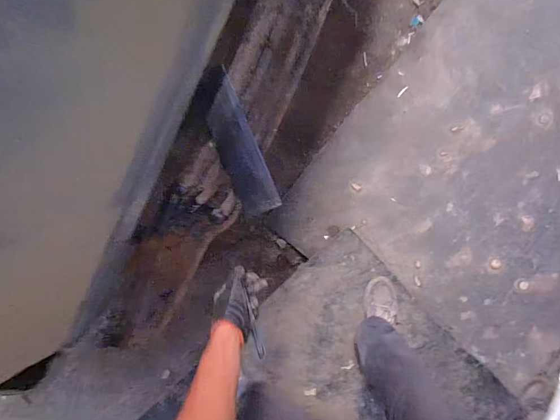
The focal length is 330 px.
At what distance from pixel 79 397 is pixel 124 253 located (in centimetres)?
96.7

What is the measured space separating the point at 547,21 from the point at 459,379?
1.197 metres

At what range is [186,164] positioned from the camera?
2.396ft

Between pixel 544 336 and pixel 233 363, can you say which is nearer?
pixel 233 363

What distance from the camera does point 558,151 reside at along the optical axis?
42.92 inches

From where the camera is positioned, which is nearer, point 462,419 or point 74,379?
point 462,419

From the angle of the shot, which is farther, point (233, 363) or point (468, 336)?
point (468, 336)

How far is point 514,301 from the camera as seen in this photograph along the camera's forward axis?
1.096 meters

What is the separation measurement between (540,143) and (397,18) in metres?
0.647

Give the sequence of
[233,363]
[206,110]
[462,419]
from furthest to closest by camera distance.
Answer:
[462,419]
[206,110]
[233,363]

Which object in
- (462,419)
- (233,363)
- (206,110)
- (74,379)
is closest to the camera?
(233,363)

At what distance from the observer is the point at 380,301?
1139 mm

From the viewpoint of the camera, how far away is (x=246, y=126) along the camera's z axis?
29.84 inches

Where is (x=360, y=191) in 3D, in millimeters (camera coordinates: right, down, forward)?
(286, -65, 1169)

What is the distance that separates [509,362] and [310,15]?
1.219 meters

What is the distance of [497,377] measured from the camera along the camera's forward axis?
1070 mm

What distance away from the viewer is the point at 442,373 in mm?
1090

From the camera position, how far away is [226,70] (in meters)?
0.731

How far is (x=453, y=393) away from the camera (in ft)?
3.508

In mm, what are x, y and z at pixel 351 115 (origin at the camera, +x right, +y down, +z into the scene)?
(251, -333, 1154)

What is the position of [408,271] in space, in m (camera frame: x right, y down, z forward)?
(0.458, 0.219, 1.164)

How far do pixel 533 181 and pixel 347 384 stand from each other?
3.096 feet

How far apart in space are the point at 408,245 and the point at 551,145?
57.1 centimetres
